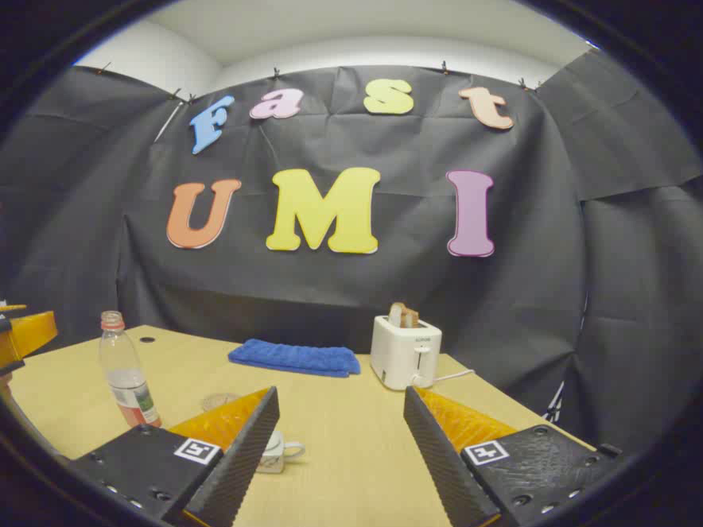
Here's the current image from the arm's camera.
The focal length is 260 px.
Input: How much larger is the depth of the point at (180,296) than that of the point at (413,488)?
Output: 60.5 cm
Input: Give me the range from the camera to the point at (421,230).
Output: 77.5 cm
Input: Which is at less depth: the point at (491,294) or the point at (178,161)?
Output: the point at (491,294)
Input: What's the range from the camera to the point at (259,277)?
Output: 81.8 cm
